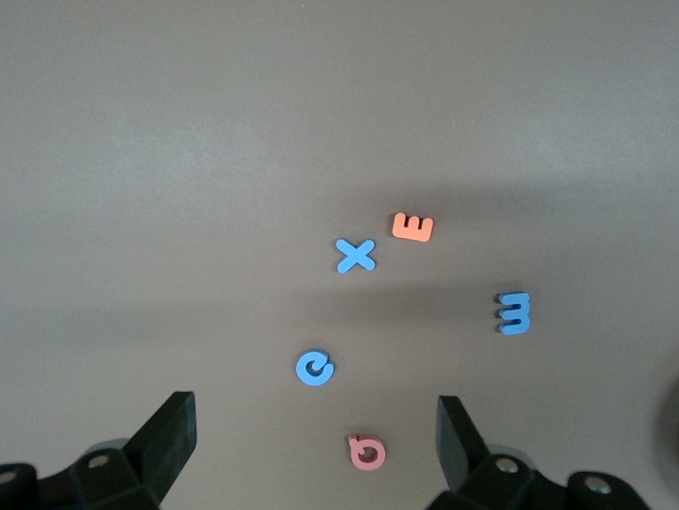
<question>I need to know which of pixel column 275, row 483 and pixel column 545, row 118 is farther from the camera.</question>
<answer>pixel column 275, row 483</answer>
